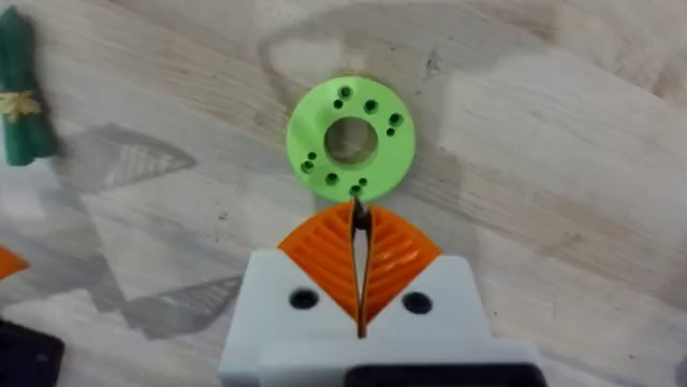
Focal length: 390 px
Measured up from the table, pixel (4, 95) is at 0.021m.
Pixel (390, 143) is 0.019m above the table.
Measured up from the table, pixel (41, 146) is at 0.016m.
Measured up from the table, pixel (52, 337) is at 0.000m.
